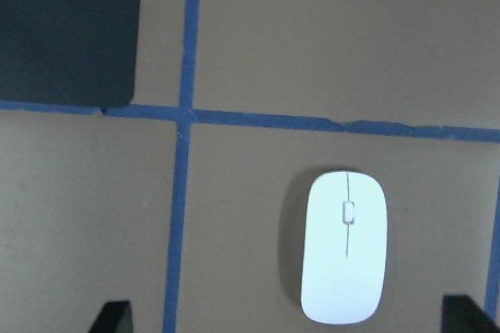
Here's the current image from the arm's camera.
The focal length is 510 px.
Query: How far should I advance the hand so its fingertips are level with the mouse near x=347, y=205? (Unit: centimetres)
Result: The approach-axis offset between the TCP and the mouse near x=347, y=205 is 18.6 centimetres.
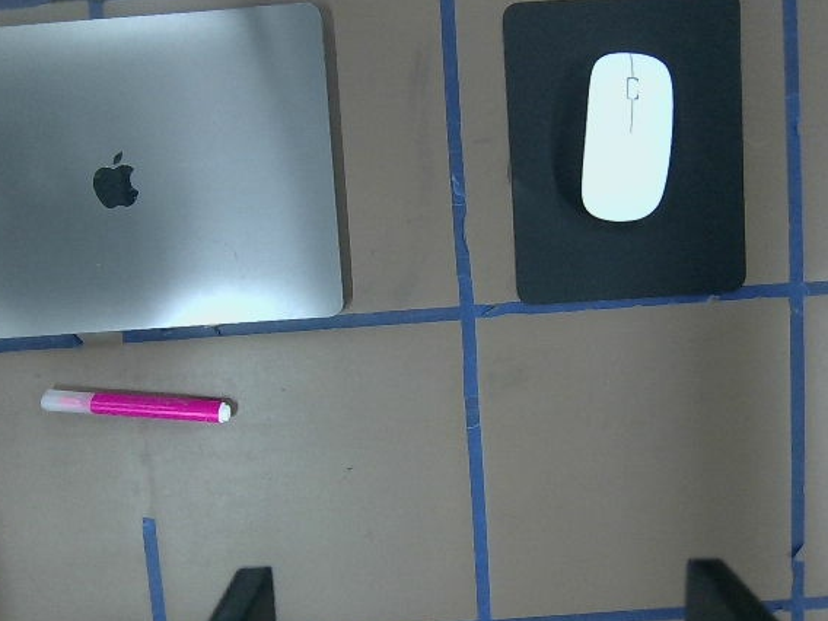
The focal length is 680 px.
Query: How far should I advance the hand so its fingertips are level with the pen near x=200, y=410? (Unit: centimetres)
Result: The approach-axis offset between the TCP and the pen near x=200, y=410 is 31.0 centimetres.
